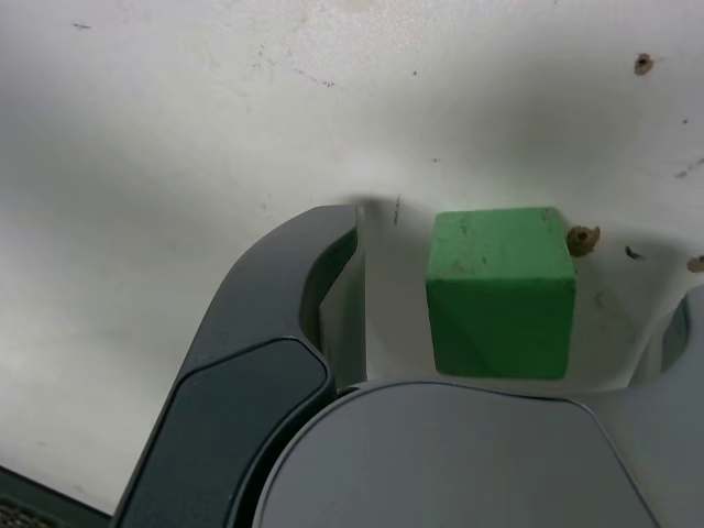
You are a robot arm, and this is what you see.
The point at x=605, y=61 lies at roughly 11.3 centimetres from the camera.
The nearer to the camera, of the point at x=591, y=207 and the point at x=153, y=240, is the point at x=591, y=207.
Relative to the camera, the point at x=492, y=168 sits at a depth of 13.7 centimetres.
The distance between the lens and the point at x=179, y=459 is 6.1 centimetres.
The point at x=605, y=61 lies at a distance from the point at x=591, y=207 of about 4.3 centimetres.
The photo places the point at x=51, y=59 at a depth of 15.2 centimetres.
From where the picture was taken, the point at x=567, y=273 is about 10.8 centimetres away.
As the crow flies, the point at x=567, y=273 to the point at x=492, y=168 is 4.5 centimetres.
